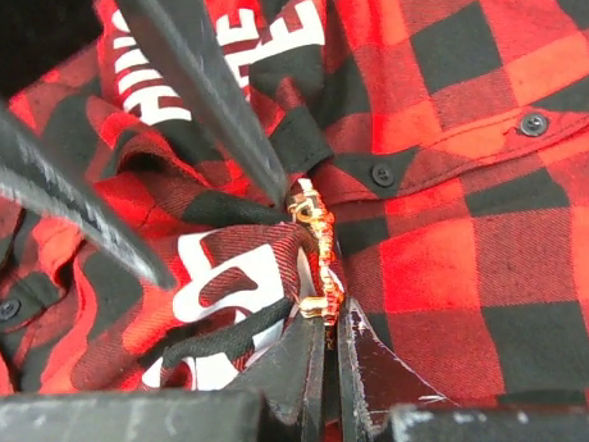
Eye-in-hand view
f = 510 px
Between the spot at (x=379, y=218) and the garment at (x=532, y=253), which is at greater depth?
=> The spot at (x=379, y=218).
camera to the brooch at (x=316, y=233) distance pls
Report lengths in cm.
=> 13.1 cm.
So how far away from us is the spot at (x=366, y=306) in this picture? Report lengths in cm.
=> 20.6 cm.
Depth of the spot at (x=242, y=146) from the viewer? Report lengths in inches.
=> 5.2 in.
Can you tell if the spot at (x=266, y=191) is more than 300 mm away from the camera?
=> No.
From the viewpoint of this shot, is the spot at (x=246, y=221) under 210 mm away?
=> Yes.
